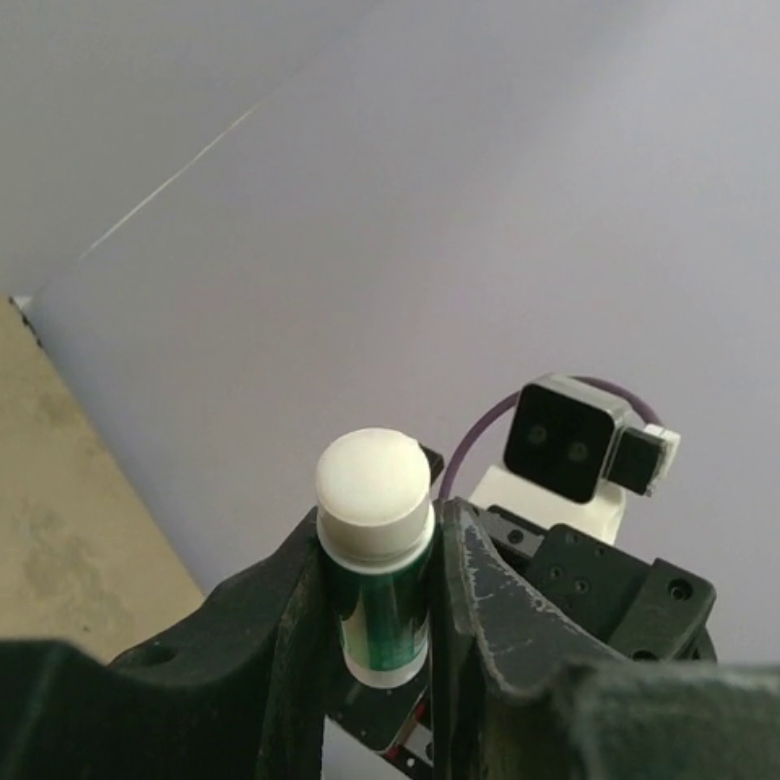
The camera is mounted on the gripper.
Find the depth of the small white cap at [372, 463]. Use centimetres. 10.8 cm
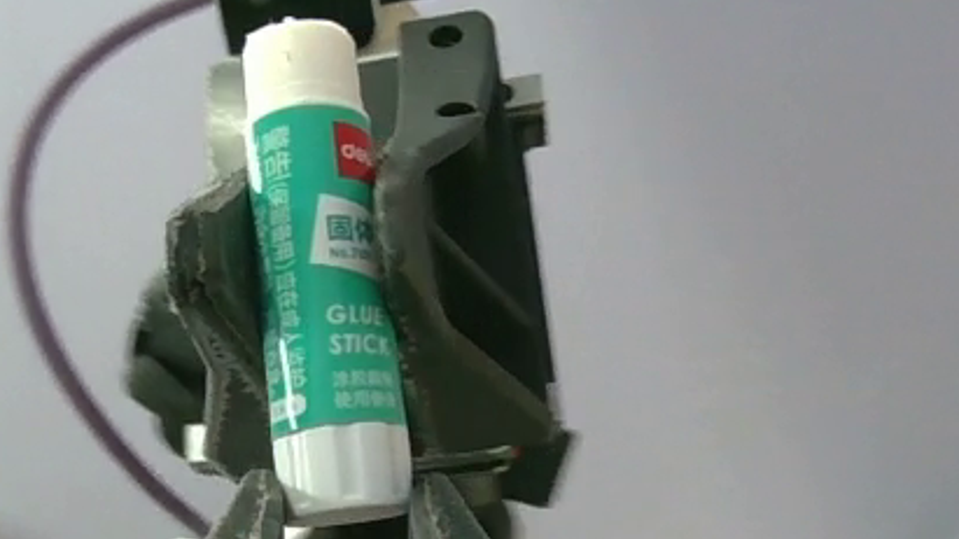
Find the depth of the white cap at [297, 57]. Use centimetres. 15.2 cm
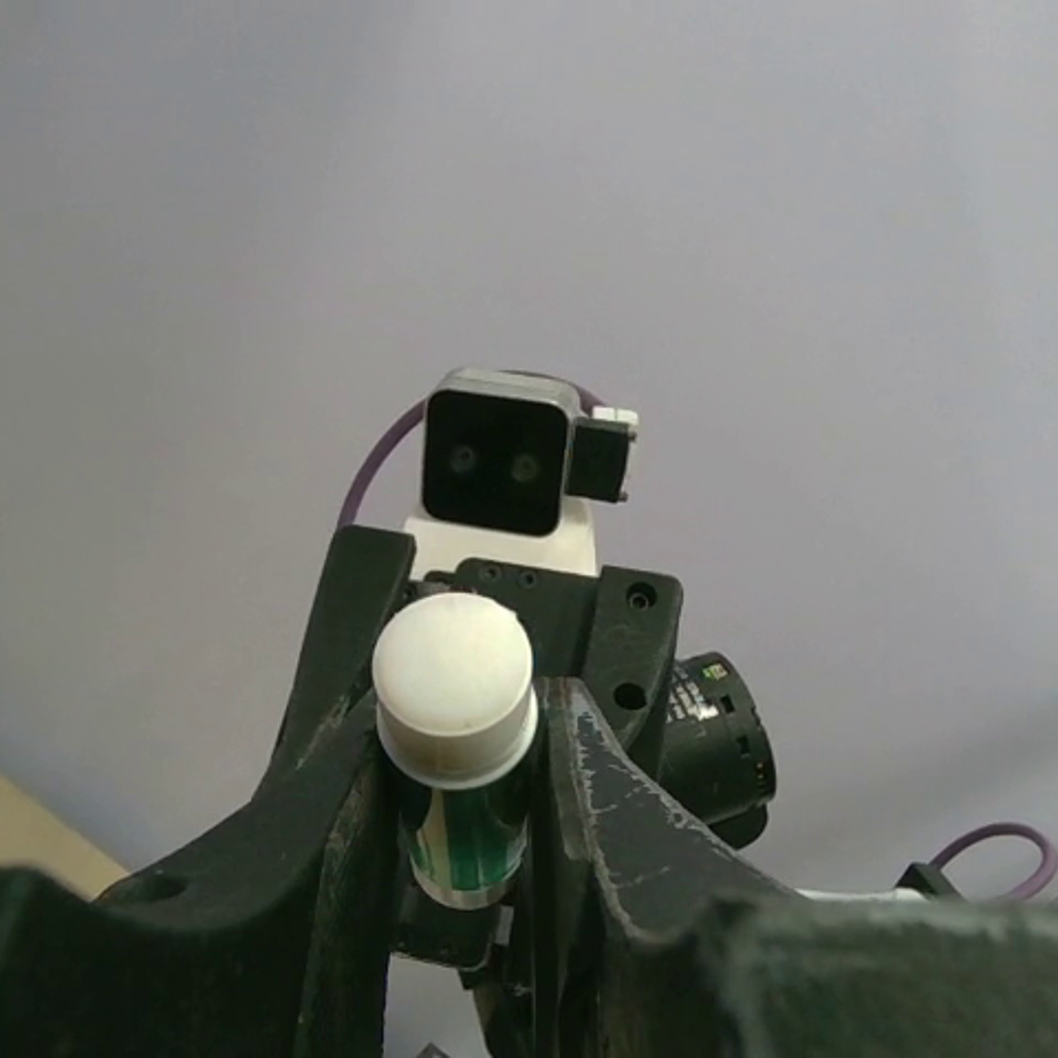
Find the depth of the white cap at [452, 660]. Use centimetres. 10.6 cm
